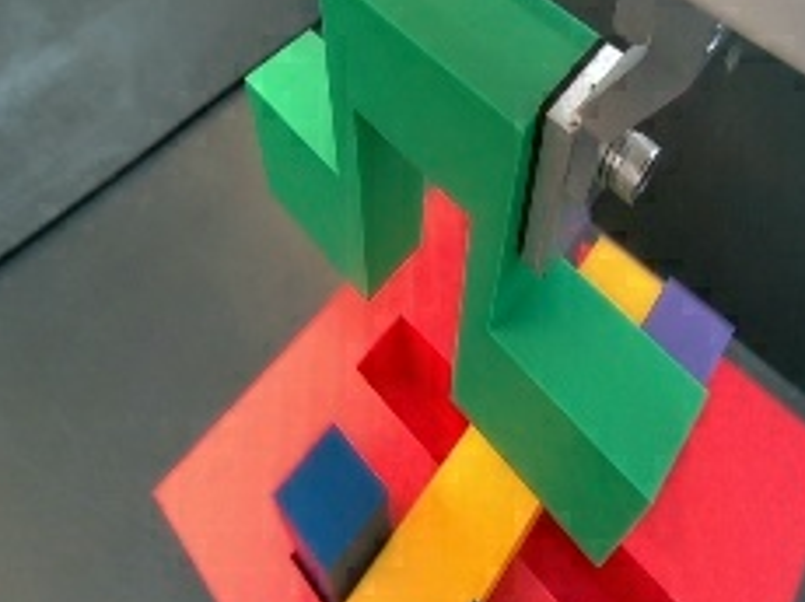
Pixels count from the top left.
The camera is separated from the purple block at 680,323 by 0.225 metres.
